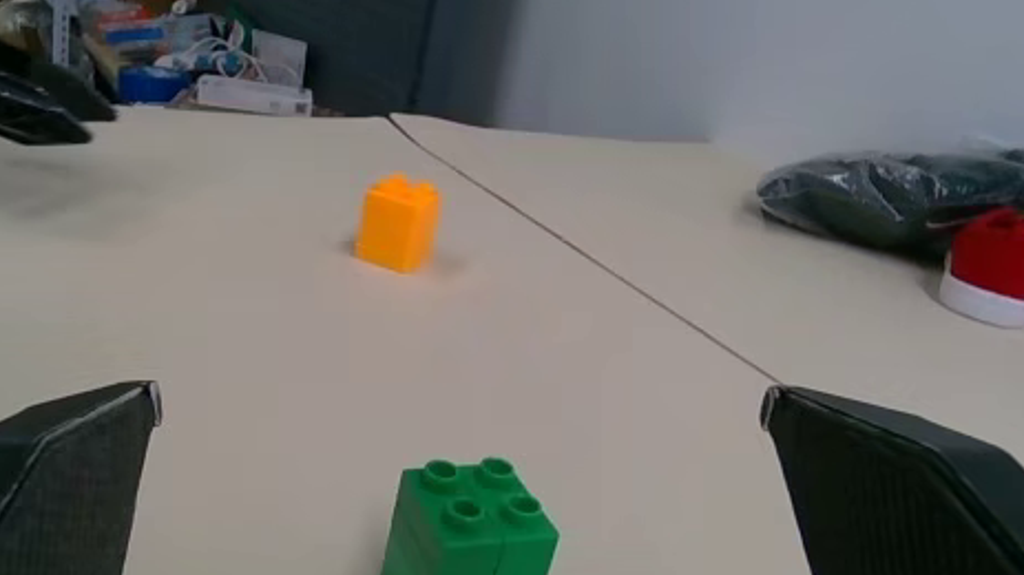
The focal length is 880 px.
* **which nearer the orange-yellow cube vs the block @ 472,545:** the block
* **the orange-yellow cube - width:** 3.7 cm
